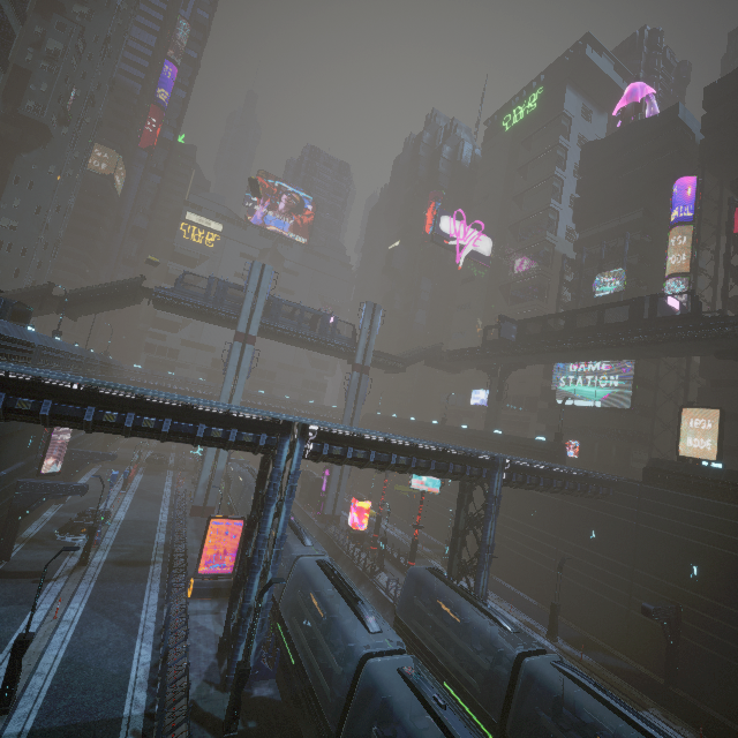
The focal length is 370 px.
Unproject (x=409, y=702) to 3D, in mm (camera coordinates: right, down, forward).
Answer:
(1454, 11860, 13109)

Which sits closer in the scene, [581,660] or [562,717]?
[562,717]

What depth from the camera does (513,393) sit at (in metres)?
59.3

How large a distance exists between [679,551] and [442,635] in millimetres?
17542

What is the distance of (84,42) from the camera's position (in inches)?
2047

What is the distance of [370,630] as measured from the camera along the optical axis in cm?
1389

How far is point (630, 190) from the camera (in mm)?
45219

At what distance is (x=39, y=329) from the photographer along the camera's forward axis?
69.3 metres

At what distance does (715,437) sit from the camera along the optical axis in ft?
107

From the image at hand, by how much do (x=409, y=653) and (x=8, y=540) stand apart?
82.1 ft

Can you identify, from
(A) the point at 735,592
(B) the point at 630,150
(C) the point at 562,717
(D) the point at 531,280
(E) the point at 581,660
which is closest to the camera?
(C) the point at 562,717

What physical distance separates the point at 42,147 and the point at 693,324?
77.1 metres

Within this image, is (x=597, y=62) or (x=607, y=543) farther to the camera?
(x=597, y=62)

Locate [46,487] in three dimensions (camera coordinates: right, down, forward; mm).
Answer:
(-20539, 7532, 23516)

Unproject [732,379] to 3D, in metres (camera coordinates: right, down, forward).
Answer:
(33.21, 1.00, 33.69)

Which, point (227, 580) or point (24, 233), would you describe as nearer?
point (227, 580)

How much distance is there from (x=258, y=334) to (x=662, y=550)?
4215cm

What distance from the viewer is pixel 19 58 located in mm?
46969

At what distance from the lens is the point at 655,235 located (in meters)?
44.9

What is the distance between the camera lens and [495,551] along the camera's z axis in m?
37.8

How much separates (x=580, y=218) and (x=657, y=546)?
139ft

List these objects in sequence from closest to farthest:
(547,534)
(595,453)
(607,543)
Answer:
1. (607,543)
2. (547,534)
3. (595,453)

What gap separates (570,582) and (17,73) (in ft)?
282
